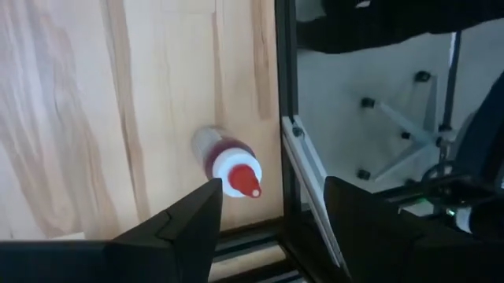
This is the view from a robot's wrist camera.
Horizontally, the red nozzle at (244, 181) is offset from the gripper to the left.
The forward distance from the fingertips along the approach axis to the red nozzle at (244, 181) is 0.03 meters.
